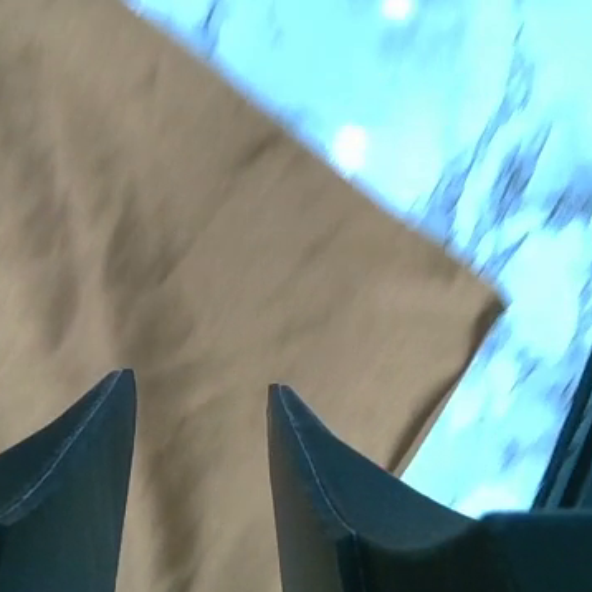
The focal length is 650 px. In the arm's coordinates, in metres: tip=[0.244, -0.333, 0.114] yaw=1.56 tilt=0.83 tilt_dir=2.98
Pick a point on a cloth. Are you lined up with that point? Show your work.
Cloth: pixel (30, 202)
Going straight down, the gripper lands at: (166, 355)
Gap right in the picture ≈ -0.049 m
Gap up in the picture ≈ 0.056 m
Picture right, in the arm's axes = (cos(yaw), sin(yaw)) = (cos(1.56), sin(1.56)) = (0.011, 1.000)
Picture up, in the arm's axes = (-sin(yaw), cos(yaw)) = (-1.000, 0.011)
Move = gap right * picture right + gap up * picture up = -0.049 * (0.011, 1.000) + 0.056 * (-1.000, 0.011) = (-0.057, -0.048) m
Goal = tip + move = (0.244, -0.333) + (-0.057, -0.048) = (0.187, -0.381) m
Distance to move = sqrt((-0.057)^2 + (-0.048)^2) = 0.075 m
Lined up (within 0.02 m)? 0.075 >= 0.02, so no
